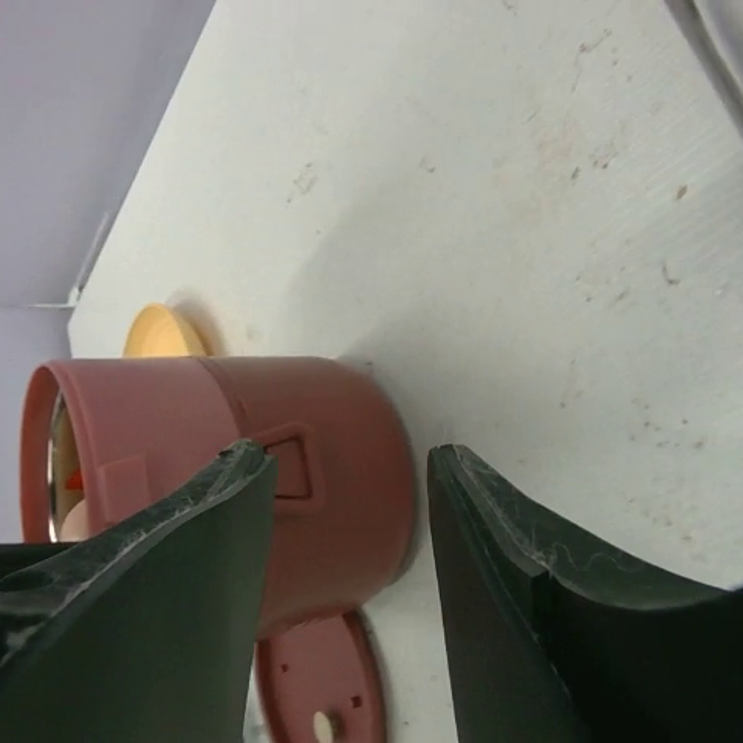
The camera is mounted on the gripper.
**From where this photo was taken, how far away is the maroon disc lid located at 318,669 in cm? Answer in JSON.**
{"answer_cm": 42.2}

**Should the hand be moved left or right to match up with the maroon disc lid located at 318,669? Answer in JSON.**
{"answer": "left"}

